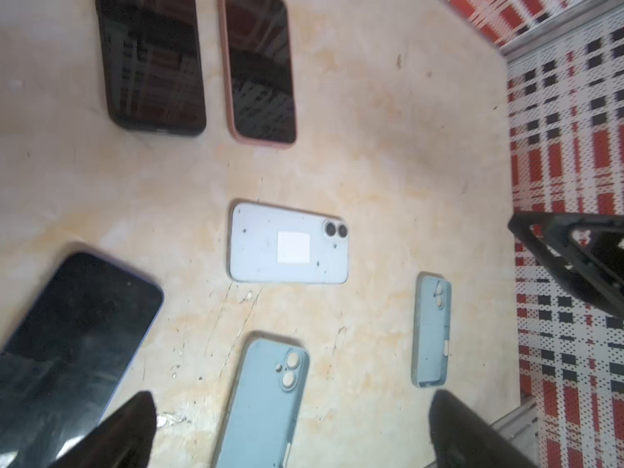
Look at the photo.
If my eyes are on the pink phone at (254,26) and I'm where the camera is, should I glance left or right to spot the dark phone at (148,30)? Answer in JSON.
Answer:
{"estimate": "left"}
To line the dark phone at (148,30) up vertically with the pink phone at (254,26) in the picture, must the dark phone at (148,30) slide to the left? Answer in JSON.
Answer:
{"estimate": "no"}
